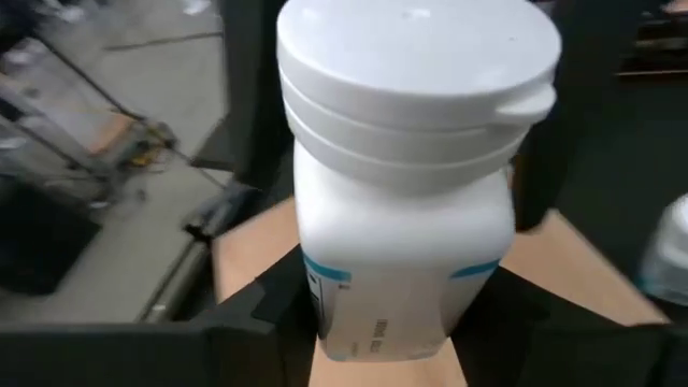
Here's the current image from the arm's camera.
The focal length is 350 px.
What's the spacing between the jaw tips and the white medicine bottle located at (403, 204)?
Options: 6.0 cm | 3.0 cm
6.0 cm
